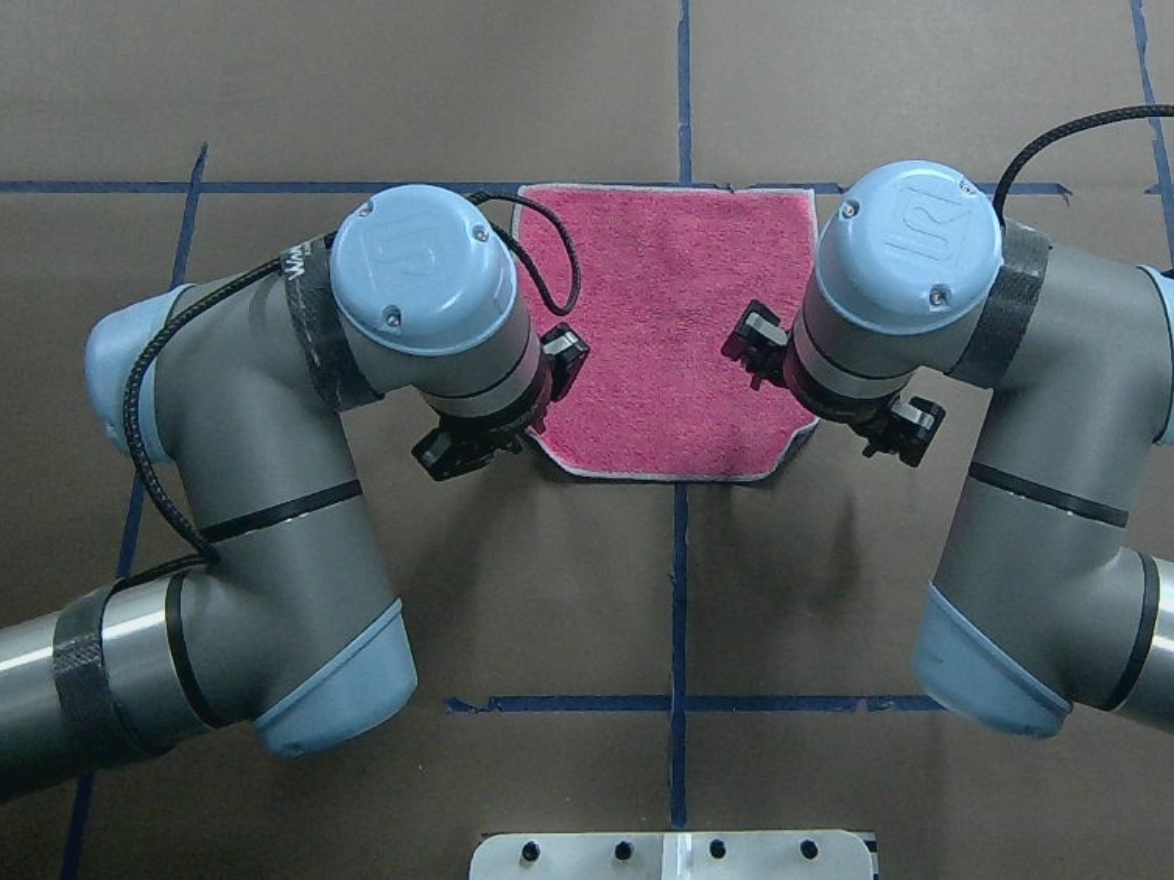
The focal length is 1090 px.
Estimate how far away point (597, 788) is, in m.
0.737
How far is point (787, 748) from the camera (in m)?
0.744
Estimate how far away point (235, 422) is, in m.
0.487
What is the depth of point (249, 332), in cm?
49.0
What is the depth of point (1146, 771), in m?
0.737
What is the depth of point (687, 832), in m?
0.710
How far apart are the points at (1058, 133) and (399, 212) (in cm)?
61.3
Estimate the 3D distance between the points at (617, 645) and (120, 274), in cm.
49.0
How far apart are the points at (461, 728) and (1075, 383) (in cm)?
49.6
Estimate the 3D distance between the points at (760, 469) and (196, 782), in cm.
44.1
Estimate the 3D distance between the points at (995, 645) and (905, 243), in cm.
18.2
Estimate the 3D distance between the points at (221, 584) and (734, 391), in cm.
42.1
